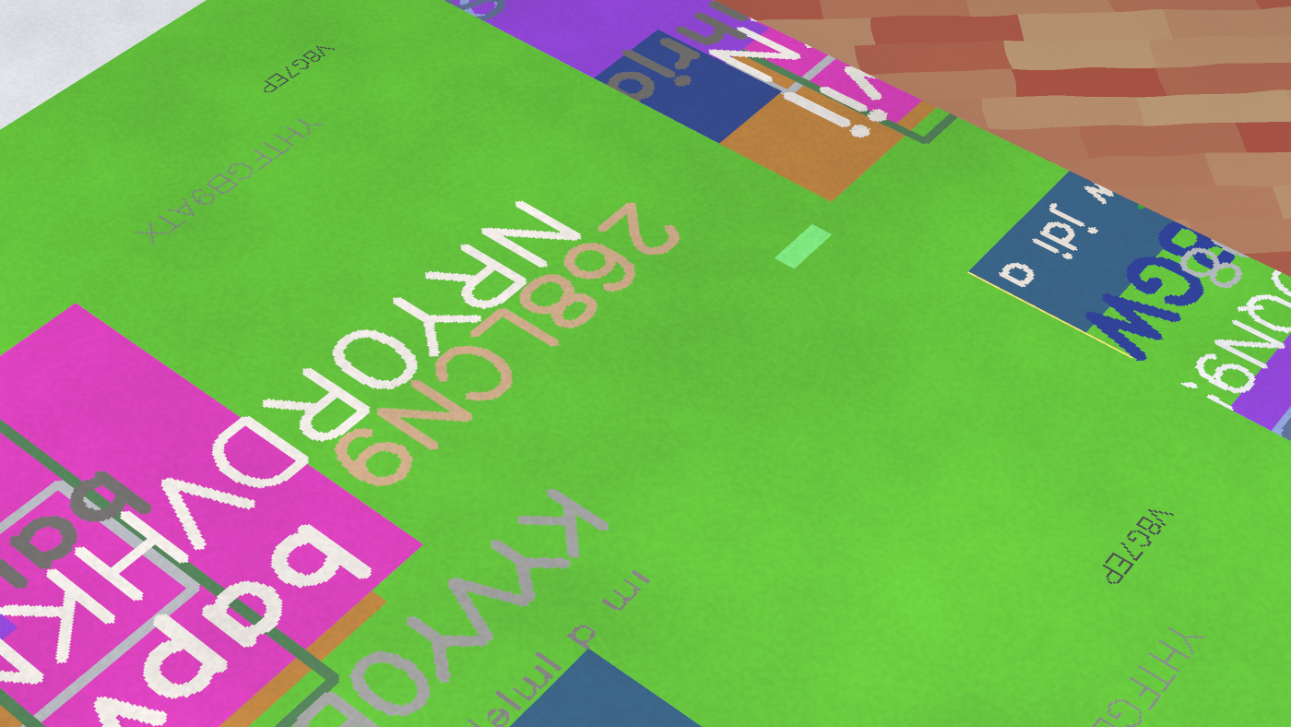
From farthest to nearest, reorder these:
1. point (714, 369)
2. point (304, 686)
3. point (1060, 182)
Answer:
point (1060, 182) > point (714, 369) > point (304, 686)

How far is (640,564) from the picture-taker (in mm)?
249

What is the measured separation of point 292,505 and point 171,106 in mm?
87

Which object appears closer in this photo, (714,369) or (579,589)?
(579,589)

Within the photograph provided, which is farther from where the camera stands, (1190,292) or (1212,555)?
(1190,292)

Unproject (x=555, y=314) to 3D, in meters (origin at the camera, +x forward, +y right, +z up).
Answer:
(0.279, -0.013, 0.007)

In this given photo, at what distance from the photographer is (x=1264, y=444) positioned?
261mm

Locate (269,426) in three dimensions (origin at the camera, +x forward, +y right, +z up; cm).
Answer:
(26.5, -5.1, -0.9)

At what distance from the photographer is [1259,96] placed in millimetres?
354

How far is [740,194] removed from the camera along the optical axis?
29.6 cm

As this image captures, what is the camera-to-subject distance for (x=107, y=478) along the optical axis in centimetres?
25.9

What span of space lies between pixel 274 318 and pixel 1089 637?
4.80 inches

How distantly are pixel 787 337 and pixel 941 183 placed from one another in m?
0.04

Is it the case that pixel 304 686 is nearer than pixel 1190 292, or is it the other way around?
pixel 304 686

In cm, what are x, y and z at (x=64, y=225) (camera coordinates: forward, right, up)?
(29.3, -8.8, 2.1)

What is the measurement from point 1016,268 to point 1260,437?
0.04 metres

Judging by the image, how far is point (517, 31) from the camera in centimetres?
32.4

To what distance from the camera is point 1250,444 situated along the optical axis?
0.856 ft

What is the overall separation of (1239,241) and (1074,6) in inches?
2.67

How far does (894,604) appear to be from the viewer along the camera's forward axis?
0.800 feet

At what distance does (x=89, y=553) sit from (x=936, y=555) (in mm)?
109

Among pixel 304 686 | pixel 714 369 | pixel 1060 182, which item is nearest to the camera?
pixel 304 686

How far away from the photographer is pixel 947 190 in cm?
29.6
